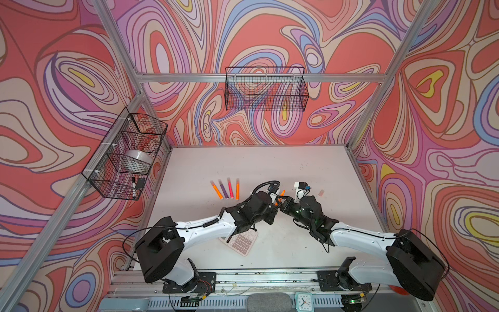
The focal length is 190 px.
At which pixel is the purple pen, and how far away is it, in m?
(220, 181), 1.055 m
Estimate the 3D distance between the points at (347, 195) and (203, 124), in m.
0.91
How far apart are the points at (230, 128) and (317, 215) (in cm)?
75.5
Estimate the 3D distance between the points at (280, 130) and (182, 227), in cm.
89.7
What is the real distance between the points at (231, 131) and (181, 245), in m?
0.86
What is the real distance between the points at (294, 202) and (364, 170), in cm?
64.3
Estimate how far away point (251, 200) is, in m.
0.63
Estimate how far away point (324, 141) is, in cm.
128.4
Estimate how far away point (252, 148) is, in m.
1.27
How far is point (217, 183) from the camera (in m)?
1.05
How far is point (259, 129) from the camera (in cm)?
120.0
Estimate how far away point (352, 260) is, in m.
0.66
